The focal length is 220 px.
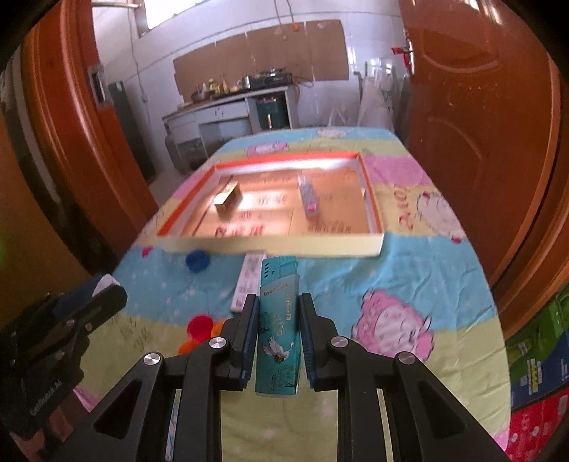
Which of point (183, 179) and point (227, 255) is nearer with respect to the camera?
point (227, 255)

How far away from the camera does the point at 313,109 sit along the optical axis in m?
1.791

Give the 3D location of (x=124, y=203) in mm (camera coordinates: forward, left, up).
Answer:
(328, 290, 74)

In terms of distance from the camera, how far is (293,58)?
1.501m

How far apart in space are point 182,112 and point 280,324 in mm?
2066

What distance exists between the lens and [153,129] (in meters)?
2.212

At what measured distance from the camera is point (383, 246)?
237 mm

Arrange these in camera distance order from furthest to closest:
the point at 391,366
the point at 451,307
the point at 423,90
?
the point at 423,90, the point at 451,307, the point at 391,366

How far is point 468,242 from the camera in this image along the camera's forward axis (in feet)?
0.706

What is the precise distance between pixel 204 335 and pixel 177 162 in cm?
241.0

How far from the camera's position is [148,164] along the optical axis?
2.408 metres

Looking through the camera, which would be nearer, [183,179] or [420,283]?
[420,283]

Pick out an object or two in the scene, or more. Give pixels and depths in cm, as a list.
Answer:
- quilted bench (409, 274): 20.5 cm
- shallow tray (270, 246): 24.9 cm
- teal lighter (278, 325): 10.8 cm

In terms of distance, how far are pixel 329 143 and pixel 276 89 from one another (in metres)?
1.230

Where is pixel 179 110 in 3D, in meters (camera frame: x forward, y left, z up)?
(1.608, 0.943, 1.233)

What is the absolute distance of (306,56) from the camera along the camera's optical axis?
4.815 feet

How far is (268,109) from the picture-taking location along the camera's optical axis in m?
1.578

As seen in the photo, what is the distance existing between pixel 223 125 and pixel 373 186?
203.3 centimetres
